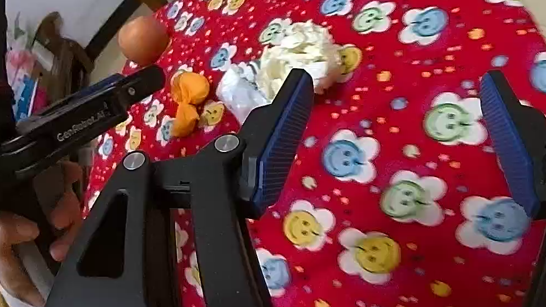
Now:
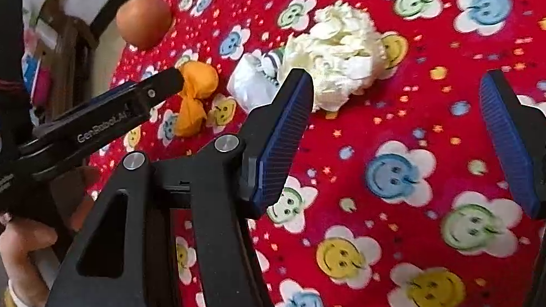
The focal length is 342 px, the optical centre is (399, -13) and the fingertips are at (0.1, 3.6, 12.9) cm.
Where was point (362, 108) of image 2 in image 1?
[323, 106]
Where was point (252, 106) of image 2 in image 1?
[241, 107]
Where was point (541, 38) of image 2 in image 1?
[469, 46]
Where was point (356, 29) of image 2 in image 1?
[316, 40]
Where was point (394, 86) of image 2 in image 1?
[349, 88]
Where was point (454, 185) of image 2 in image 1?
[393, 166]
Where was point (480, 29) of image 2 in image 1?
[419, 40]
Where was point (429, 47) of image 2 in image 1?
[377, 55]
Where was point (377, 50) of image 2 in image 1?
[333, 57]
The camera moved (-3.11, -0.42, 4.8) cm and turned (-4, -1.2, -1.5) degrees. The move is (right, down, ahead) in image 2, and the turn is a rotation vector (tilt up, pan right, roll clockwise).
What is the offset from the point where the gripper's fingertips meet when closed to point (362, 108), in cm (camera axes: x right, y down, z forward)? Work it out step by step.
Match in image 1: (323, 106)
Lens distortion: too large to triangulate
Depth ≈ 20.2 cm
Right of the camera ≈ -2.3 cm
Down from the camera ≈ 7.5 cm
Offset = (right, down, depth) − fingertips = (-2.3, 7.5, 20.2) − (0.1, 3.6, 12.9) = (-2.4, 3.9, 7.3) cm
Between the fingers? no
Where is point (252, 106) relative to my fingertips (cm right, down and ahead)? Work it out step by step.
Match in image 1: (241, 107)
Lens distortion: too large to triangulate
Depth ≈ 20.4 cm
Right of the camera ≈ -9.9 cm
Down from the camera ≈ 8.0 cm
Offset = (right, down, depth) − fingertips = (-9.9, 8.0, 20.4) − (0.1, 3.6, 12.9) = (-10.0, 4.4, 7.5) cm
Between the fingers? no
